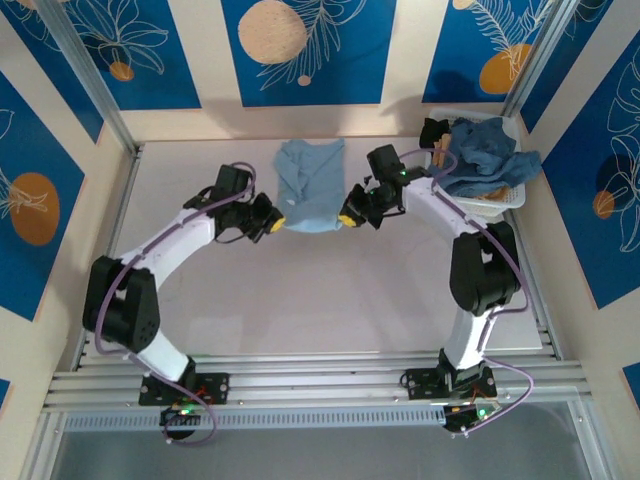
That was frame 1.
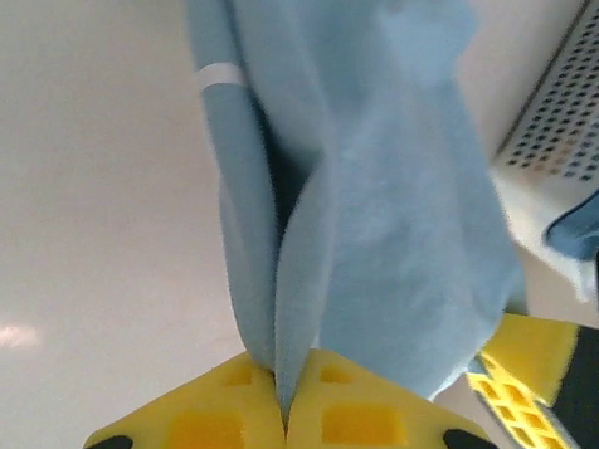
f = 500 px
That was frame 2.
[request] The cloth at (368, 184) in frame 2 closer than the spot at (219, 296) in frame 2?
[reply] Yes
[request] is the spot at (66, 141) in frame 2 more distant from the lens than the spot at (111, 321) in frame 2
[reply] No
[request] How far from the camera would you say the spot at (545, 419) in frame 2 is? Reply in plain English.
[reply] Its depth is about 19.5 centimeters.
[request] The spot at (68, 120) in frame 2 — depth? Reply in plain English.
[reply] The spot at (68, 120) in frame 2 sits about 18.0 centimeters away.
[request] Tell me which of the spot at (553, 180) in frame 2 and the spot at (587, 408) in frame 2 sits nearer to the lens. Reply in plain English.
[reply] The spot at (587, 408) in frame 2 is the nearer one.
